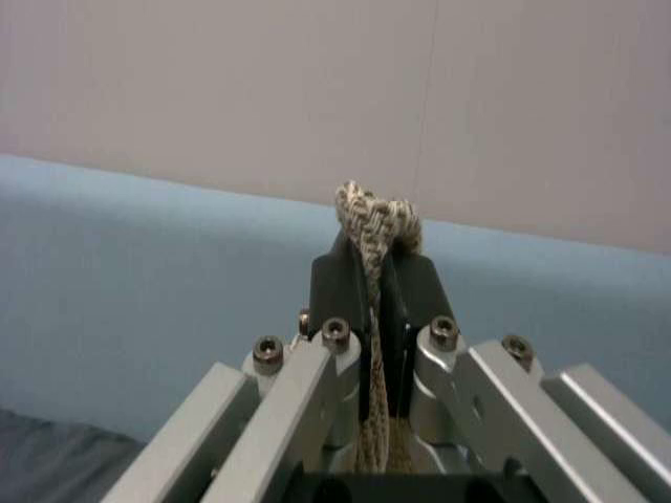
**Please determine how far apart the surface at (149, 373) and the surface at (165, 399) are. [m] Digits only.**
0.049

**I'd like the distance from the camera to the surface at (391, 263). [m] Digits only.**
0.117

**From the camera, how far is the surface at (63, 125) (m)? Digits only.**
0.630

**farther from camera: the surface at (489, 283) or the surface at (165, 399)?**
surface at (165, 399)

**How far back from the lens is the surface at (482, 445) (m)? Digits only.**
0.077

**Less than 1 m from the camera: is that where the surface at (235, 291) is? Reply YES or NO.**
YES

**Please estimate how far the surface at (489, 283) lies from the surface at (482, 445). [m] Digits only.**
0.505

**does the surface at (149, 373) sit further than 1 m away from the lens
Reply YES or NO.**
NO

